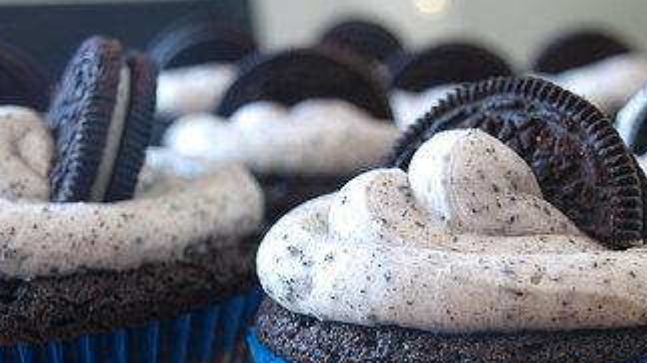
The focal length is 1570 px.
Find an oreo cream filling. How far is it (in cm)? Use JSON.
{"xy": [113, 137], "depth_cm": 25.5}
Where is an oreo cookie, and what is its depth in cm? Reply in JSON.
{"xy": [551, 153], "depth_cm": 23.7}
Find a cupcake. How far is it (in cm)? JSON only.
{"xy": [491, 355], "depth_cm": 21.8}
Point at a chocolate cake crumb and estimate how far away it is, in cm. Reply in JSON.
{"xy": [467, 349], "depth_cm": 21.8}
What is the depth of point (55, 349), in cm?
25.4
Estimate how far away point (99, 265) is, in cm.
25.1
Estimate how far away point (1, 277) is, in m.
0.247
